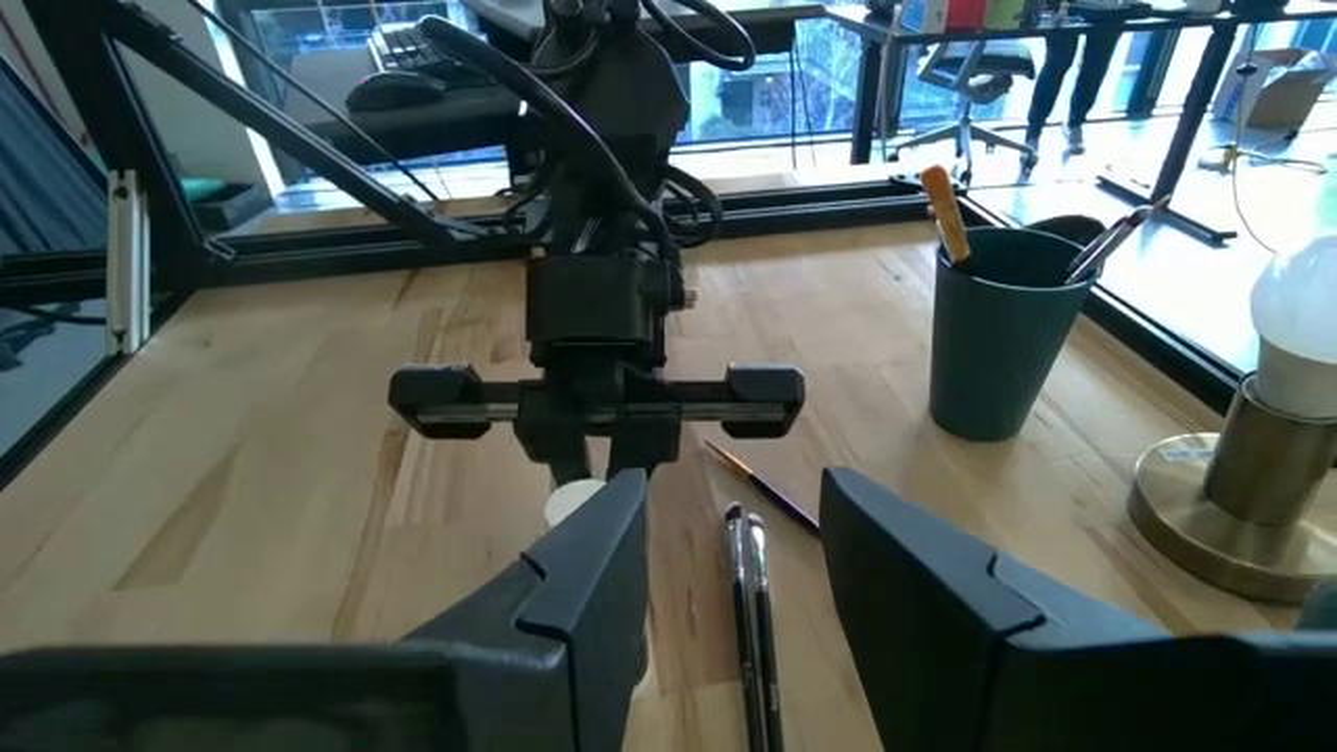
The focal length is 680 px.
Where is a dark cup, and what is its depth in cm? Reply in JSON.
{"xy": [1003, 333], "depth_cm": 35.0}
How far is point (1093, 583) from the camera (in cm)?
31.3
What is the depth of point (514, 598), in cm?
6.4
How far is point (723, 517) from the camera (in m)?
0.356
